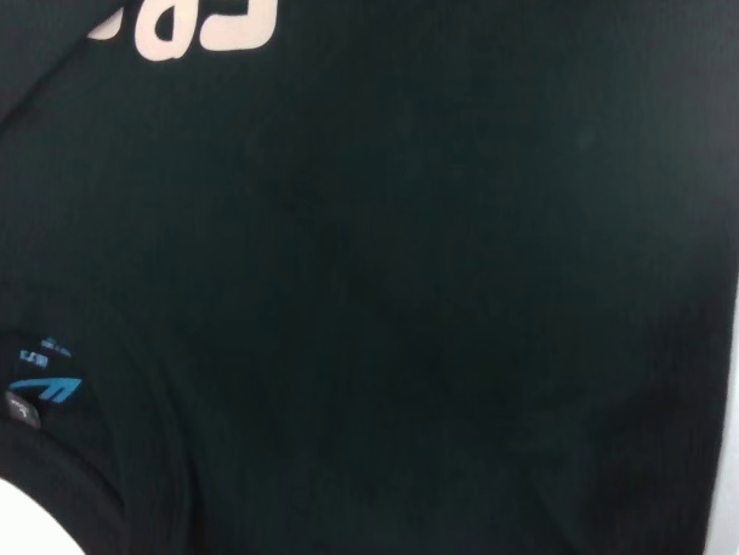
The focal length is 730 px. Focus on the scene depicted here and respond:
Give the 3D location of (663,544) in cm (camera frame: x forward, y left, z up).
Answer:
(18.7, -7.5, -6.8)

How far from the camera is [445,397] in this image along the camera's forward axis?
22.0cm

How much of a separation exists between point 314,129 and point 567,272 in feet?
0.334

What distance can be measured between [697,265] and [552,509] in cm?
7.6

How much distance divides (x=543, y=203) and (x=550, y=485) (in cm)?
7.9

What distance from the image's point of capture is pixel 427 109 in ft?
0.770

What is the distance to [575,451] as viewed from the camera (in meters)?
0.200

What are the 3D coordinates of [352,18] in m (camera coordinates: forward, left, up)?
(0.253, 0.006, 0.088)

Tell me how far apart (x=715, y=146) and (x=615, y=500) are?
0.317ft

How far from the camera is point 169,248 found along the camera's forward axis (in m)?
0.280

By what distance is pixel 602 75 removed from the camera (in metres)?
0.210

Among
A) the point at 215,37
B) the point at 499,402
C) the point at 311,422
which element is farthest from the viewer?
the point at 215,37

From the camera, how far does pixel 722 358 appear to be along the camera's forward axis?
0.185 m

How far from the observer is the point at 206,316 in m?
0.267

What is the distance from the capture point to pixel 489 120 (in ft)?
0.735

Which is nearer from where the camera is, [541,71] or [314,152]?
[541,71]

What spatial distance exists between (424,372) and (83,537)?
0.155 meters

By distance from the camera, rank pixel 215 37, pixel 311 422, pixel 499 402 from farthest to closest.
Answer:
pixel 215 37
pixel 311 422
pixel 499 402

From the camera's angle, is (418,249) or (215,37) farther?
(215,37)

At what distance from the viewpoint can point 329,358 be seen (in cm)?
24.1

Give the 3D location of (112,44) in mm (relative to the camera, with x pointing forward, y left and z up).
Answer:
(308, 106, 96)

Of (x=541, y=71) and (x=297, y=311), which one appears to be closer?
(x=541, y=71)

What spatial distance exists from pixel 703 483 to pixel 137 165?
227 millimetres
